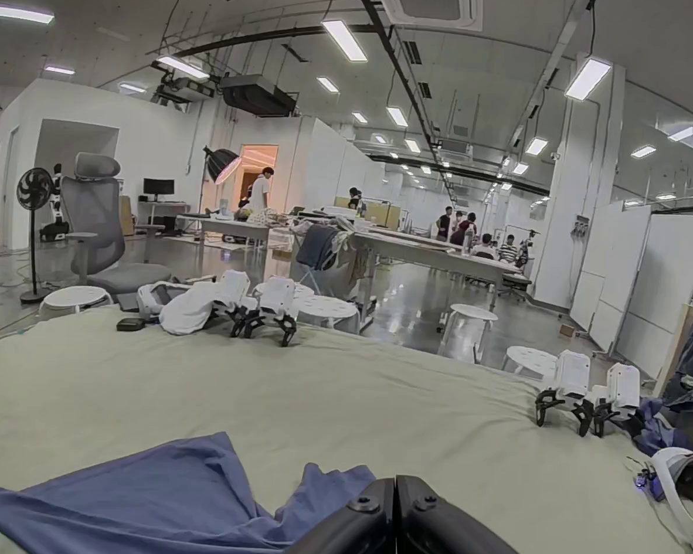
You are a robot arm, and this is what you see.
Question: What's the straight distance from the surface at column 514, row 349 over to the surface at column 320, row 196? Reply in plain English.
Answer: The straight-line distance between the surface at column 514, row 349 and the surface at column 320, row 196 is 6.56 meters.

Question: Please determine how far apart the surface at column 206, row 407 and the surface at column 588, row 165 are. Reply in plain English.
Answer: As the crow flies, the surface at column 206, row 407 to the surface at column 588, row 165 is 6.58 meters.

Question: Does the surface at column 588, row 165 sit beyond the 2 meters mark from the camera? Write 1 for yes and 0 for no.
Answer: 1

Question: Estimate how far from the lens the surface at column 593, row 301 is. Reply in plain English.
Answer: The camera is separated from the surface at column 593, row 301 by 3.69 meters.

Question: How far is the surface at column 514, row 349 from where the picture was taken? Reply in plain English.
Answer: From where the picture was taken, the surface at column 514, row 349 is about 1.30 meters away.

